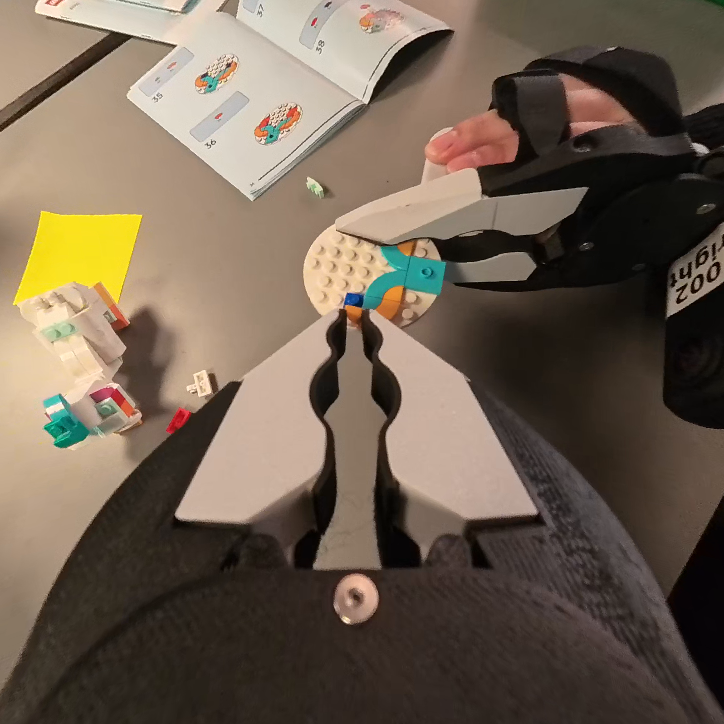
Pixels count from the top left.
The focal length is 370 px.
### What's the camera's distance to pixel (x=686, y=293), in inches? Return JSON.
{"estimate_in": 6.3}

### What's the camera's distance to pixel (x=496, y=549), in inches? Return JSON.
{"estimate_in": 2.4}

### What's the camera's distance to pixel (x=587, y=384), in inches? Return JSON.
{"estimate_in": 8.8}

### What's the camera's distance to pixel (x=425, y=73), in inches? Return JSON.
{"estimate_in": 12.0}

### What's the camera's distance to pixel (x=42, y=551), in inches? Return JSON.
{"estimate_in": 8.3}

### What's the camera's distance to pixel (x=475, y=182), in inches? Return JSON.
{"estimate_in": 5.6}

